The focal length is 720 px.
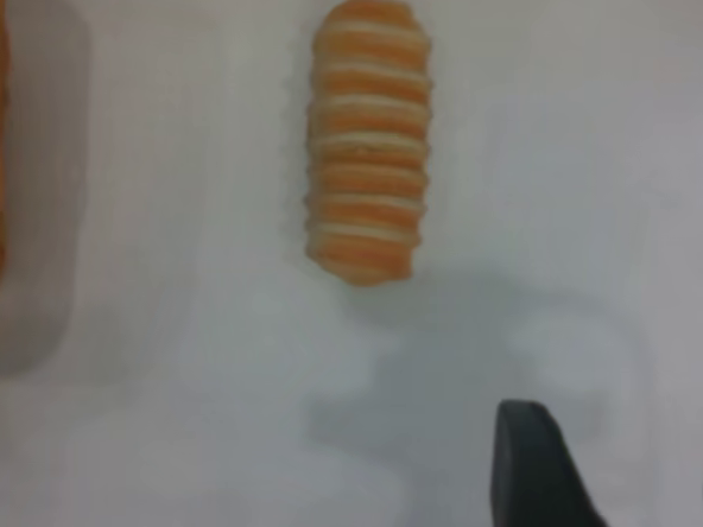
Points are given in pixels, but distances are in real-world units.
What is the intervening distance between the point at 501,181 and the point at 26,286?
259 millimetres

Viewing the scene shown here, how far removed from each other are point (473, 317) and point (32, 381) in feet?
0.766

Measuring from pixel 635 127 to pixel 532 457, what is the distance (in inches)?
13.63

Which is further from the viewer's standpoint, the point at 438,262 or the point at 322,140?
the point at 438,262

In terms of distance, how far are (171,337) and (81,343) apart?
4.6 cm

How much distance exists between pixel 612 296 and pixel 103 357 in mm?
274

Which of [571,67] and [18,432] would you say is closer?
[18,432]

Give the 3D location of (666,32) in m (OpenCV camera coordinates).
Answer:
(0.176, -0.129, 0.413)

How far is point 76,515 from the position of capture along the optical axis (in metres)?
0.370

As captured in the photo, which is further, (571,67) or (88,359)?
(571,67)

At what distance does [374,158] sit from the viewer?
0.354 meters

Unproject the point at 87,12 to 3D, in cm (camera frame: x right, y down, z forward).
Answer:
(-14.1, -13.4, 39.0)

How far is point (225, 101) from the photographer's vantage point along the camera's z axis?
1.285 feet

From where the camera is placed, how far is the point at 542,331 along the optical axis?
0.394m

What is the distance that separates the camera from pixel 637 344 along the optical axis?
0.397m

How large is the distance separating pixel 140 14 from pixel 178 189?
0.097 meters

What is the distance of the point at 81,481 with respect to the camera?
1.220 feet

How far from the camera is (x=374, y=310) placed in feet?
1.275

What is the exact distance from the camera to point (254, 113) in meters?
0.392

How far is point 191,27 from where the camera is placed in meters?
0.394

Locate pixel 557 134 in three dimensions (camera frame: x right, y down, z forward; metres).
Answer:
(0.114, -0.071, 0.403)
